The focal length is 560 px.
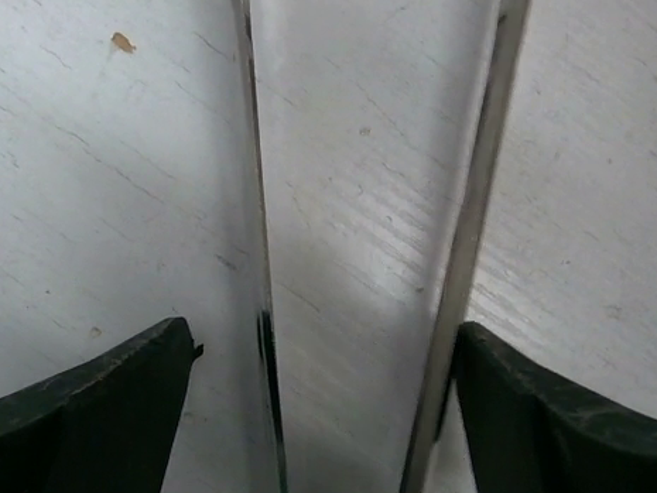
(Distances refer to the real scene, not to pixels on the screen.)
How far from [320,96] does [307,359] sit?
7.3 cm

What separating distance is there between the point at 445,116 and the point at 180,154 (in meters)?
0.07

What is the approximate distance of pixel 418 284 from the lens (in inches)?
6.11

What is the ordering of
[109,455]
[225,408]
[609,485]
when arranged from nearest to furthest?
[609,485]
[109,455]
[225,408]

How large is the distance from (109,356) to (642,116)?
0.15 m

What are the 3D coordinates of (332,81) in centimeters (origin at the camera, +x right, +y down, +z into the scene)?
(0.1, -4.6, 15.7)

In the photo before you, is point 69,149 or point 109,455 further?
point 69,149

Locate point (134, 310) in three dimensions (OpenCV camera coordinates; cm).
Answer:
(-5.3, 1.8, 15.3)

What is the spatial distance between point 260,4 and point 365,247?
0.243 ft

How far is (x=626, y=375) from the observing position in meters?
0.15

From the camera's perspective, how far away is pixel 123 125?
155 millimetres

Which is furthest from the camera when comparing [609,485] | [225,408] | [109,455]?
[225,408]

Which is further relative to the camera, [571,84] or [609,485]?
[571,84]

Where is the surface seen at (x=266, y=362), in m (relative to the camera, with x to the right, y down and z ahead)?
(-0.017, 0.032, 0.153)

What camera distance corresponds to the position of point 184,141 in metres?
0.16

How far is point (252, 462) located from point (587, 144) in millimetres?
131

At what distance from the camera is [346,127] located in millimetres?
157

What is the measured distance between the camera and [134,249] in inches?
6.06

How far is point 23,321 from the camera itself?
0.500 ft

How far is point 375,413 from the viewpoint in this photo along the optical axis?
0.503ft

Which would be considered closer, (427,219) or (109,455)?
(109,455)

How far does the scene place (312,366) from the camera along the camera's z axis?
0.15 meters

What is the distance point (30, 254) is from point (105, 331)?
0.096 ft
